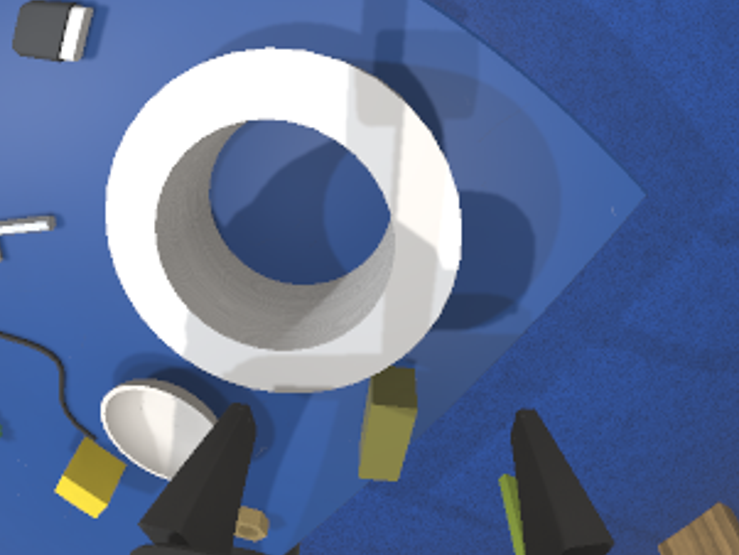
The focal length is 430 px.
Along the gripper's pointing direction, the hex key at (13, 227) lies ahead of the fingertips by 48 mm.
To be level with the nut at (251, 519), the gripper must still advance 43 mm.
The hex key at (13, 227) lies to the gripper's left.
